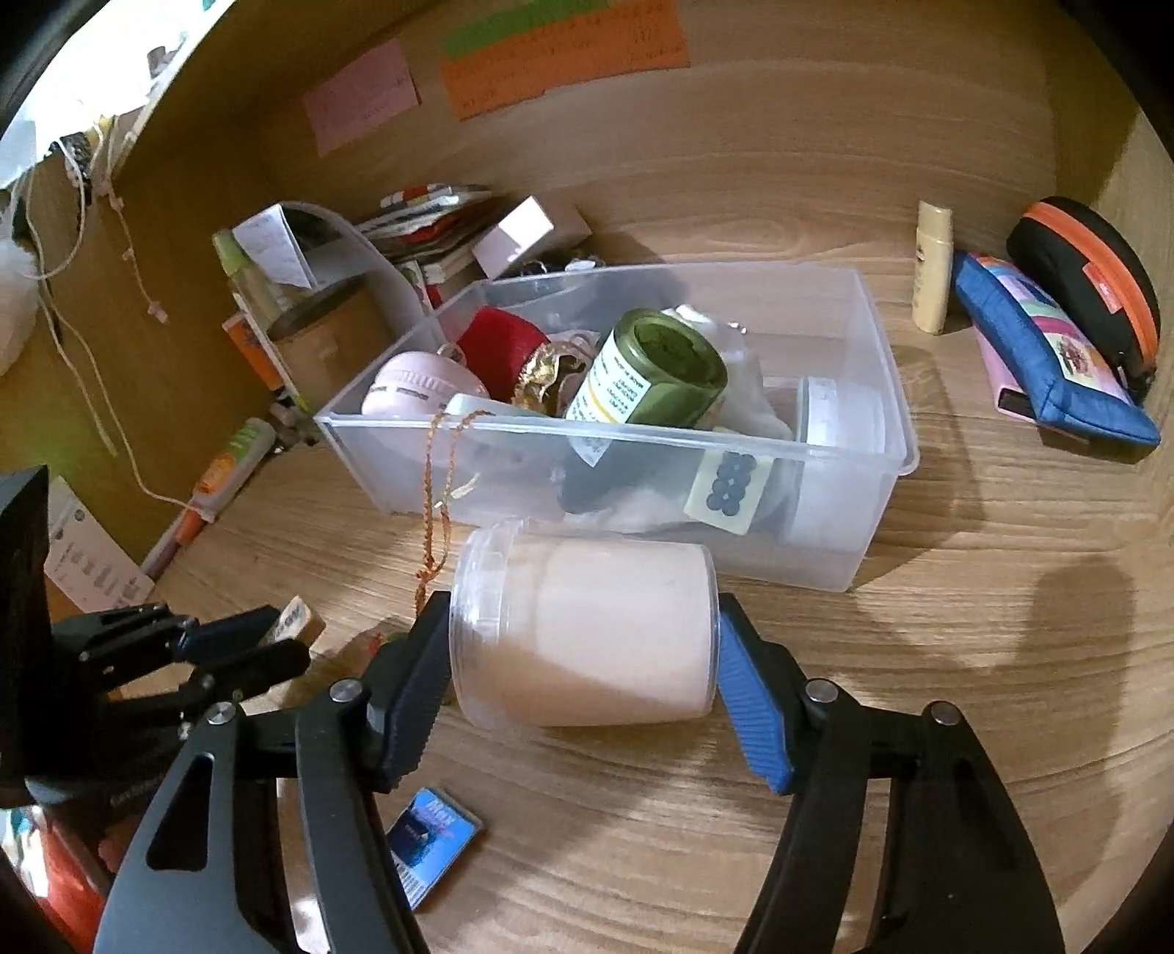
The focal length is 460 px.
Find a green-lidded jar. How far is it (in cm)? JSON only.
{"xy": [654, 372], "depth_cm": 12.9}
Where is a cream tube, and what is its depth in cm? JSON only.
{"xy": [564, 630], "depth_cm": 10.4}
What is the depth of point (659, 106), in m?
0.25
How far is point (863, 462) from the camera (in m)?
0.11
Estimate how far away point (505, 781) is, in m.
0.13
